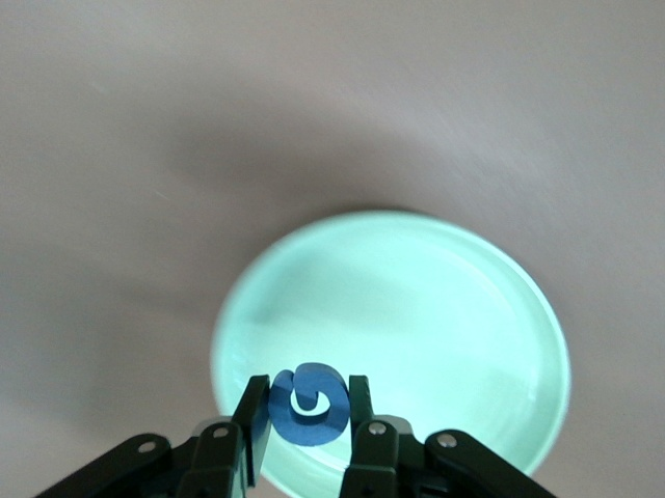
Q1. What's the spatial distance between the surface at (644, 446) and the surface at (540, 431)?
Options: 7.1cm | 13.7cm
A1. 7.1cm

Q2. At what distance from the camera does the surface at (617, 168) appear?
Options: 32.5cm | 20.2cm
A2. 20.2cm

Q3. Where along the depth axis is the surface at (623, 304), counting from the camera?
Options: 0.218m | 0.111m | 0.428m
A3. 0.218m

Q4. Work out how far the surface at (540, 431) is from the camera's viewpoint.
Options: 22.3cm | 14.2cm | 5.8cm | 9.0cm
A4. 22.3cm

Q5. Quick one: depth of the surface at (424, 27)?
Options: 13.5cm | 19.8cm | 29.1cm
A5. 19.8cm

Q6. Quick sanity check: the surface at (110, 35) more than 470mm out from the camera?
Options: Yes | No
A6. No

